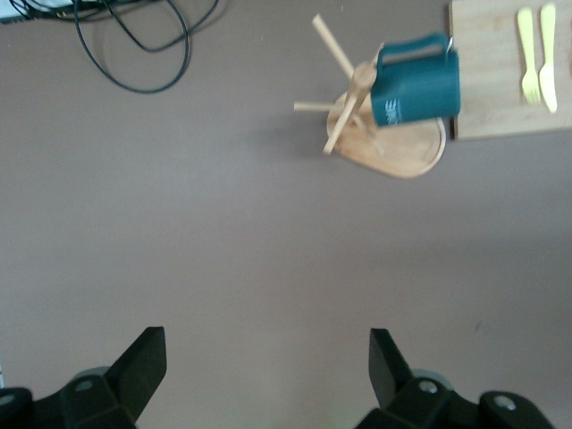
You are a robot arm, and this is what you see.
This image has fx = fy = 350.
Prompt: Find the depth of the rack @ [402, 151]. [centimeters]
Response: 63.4cm

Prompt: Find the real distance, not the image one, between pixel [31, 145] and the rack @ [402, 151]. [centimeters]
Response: 74.5cm

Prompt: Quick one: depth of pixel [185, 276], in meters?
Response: 0.711m

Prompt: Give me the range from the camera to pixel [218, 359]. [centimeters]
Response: 72.5cm

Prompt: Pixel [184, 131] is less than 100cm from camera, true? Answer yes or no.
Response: yes

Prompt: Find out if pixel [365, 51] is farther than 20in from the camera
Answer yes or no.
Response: yes

